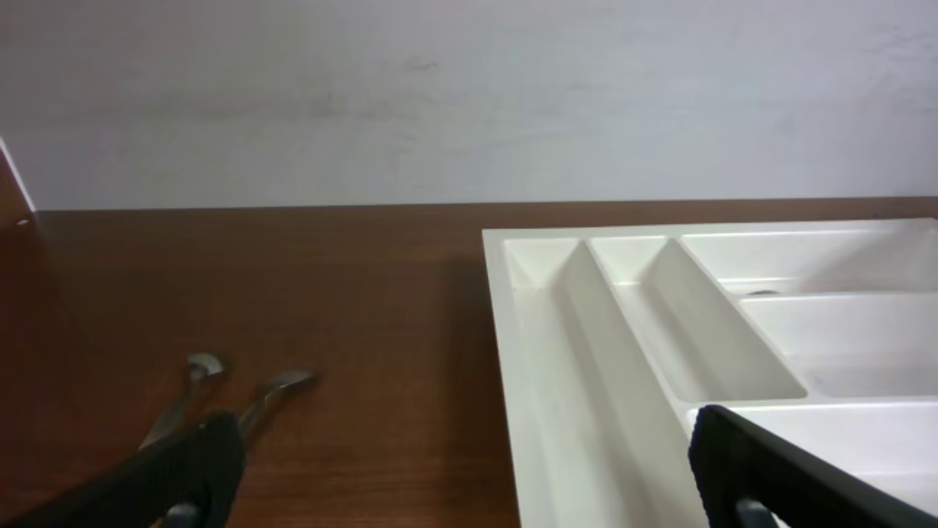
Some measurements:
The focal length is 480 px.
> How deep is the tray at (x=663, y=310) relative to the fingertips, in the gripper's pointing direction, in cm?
29.0
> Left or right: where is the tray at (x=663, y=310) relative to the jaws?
right
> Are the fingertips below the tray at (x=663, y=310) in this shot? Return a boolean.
true
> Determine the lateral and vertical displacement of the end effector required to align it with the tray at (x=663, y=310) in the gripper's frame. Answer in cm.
right 17.1 and down 14.9
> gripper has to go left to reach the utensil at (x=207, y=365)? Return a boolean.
true
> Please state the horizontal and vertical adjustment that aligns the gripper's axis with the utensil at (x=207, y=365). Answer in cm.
left 19.6 and down 15.1
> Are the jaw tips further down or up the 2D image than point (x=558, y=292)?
down
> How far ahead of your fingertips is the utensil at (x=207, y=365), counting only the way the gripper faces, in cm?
21.3
